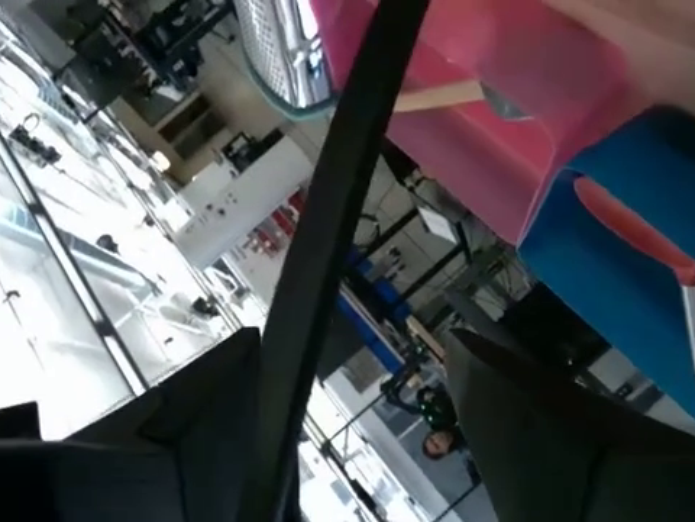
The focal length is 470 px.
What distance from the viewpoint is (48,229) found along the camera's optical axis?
10.893ft

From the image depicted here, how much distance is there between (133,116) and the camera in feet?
17.08

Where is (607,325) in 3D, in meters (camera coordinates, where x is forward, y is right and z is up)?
(0.412, 0.219, -0.055)

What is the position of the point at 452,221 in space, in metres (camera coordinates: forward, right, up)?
(3.313, 0.718, 0.275)

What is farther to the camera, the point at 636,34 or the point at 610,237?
the point at 610,237

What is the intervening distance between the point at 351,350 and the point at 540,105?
9.789 feet

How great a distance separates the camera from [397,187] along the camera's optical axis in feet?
12.91

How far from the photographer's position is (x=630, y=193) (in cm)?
26.6

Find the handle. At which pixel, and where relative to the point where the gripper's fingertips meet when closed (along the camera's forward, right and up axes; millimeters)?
(330,218), offset (3, -6, 30)

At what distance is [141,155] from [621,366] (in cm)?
506.7

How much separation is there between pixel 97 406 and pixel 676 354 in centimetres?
331.3

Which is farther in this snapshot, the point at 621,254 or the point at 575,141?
the point at 621,254

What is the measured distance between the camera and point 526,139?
1.401 feet

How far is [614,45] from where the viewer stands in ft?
0.92

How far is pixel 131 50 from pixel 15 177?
1393mm

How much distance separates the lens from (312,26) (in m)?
0.43

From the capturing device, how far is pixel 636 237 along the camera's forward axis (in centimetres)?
34.7
